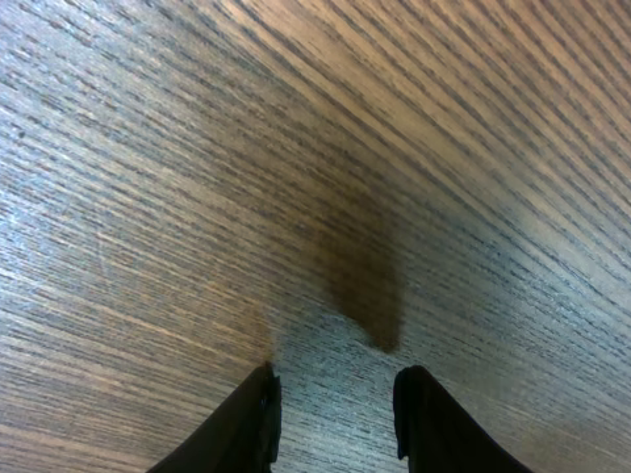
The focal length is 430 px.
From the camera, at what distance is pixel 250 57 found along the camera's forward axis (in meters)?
0.07

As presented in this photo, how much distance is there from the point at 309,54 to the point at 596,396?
124 millimetres

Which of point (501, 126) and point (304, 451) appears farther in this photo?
point (304, 451)

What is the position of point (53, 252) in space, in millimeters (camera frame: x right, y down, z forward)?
(-48, 3, 82)

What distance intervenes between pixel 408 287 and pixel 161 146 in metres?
0.06

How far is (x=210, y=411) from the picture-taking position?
0.10 metres

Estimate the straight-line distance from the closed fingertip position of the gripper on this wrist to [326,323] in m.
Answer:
0.01

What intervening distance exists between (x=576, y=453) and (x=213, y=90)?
0.486 ft

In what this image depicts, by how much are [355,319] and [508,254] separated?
0.127 feet

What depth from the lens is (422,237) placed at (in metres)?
0.09

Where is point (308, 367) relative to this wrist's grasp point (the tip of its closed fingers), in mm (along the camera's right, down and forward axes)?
(-7, -3, 5)

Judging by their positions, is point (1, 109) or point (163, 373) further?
point (163, 373)

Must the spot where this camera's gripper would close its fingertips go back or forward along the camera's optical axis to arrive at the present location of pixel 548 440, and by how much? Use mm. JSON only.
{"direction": "forward", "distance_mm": 29}

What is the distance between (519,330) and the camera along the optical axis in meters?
0.11

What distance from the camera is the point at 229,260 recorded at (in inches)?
3.44

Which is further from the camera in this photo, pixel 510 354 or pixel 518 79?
pixel 510 354

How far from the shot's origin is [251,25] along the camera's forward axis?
0.07m

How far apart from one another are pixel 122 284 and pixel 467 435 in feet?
0.22

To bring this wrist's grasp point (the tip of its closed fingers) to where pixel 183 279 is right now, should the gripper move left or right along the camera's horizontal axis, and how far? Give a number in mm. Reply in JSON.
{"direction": "left", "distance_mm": 32}

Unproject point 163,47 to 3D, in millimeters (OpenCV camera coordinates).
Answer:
(-25, -31, 72)

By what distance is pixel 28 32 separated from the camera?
0.07 m

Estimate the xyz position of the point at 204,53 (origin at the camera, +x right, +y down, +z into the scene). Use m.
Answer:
(-0.019, -0.031, 0.073)

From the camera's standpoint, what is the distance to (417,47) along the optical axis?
77 millimetres

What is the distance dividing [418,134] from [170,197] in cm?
4.9

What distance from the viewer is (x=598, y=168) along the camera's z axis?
3.62 inches
